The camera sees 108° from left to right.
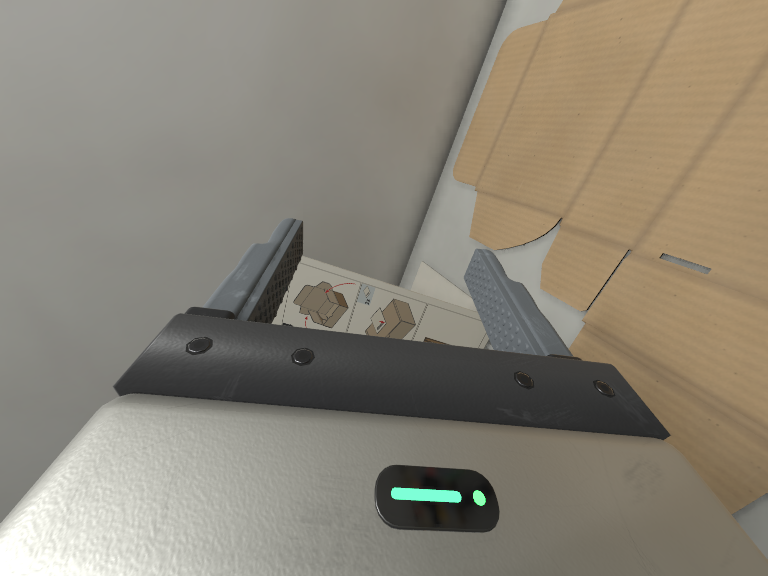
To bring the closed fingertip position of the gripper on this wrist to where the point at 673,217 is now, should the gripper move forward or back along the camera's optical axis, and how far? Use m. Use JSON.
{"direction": "forward", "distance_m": 0.078}

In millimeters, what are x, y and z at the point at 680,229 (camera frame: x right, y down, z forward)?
(239, -47, 225)

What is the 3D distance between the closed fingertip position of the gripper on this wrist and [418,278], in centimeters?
36.7

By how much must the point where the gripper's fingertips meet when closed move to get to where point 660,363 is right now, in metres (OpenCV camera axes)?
(0.224, 0.082, 0.077)

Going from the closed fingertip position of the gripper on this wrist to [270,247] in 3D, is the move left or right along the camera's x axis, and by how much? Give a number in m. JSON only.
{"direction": "left", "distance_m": 0.049}

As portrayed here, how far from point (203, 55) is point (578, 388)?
1.426ft

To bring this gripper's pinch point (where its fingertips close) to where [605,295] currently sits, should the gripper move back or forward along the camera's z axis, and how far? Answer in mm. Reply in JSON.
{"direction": "forward", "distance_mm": 113}

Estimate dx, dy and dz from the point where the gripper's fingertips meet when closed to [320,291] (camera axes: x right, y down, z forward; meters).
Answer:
(-0.084, 0.025, 0.208)

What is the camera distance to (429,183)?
49.2cm

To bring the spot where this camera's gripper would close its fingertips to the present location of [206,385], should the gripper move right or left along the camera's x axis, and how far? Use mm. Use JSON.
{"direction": "left", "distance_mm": 35}

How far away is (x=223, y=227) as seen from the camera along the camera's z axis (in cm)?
39.0

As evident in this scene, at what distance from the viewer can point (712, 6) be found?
22.0cm

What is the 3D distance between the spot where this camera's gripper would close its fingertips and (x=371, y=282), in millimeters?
200

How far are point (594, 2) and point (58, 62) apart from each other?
538 millimetres

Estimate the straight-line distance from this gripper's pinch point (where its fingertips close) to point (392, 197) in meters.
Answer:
0.351

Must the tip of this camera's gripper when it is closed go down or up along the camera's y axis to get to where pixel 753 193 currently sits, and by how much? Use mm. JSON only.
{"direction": "up", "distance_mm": 46}

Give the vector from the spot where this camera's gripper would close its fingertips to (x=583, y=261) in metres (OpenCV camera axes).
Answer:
(0.199, -0.007, 0.132)

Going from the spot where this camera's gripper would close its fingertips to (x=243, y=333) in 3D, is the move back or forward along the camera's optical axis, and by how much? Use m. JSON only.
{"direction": "back", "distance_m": 0.090}

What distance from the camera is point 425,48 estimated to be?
0.387 metres

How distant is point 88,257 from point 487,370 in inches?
18.95
